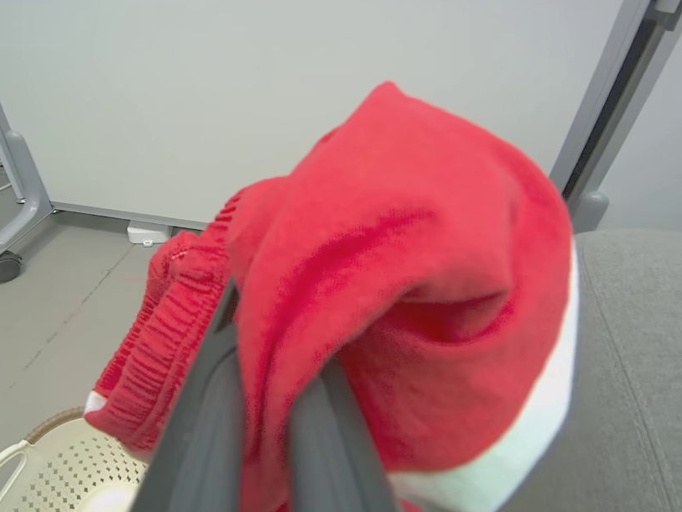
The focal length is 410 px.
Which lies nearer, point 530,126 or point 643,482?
point 643,482

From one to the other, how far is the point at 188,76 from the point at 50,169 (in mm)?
396

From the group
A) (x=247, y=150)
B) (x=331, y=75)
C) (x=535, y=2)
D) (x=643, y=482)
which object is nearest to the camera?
(x=643, y=482)

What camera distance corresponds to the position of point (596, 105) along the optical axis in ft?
1.932

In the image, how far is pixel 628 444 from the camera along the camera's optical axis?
0.264 metres

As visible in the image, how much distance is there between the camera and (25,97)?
2.128 ft

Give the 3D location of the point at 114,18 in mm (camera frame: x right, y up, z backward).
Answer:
(-337, 359, -555)

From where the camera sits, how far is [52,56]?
59.7 cm

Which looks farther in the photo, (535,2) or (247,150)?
(247,150)

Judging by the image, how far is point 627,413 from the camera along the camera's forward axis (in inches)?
10.93

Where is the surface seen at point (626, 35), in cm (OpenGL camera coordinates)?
(34.2, 26.6, -53.3)

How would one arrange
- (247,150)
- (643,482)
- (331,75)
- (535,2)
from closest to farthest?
(643,482), (535,2), (331,75), (247,150)

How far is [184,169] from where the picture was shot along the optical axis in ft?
2.348

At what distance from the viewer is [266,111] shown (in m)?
0.630

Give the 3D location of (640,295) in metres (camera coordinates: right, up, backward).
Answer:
(0.223, -0.030, -0.341)

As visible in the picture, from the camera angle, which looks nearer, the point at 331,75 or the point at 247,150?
the point at 331,75

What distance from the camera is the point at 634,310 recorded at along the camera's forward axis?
0.332 metres

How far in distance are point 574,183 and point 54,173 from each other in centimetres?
94.2

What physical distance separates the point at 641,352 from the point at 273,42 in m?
0.539

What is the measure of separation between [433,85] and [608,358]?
41.9 centimetres

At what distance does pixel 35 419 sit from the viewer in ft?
1.727

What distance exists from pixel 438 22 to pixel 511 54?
0.340 feet

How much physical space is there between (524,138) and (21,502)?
2.512 ft
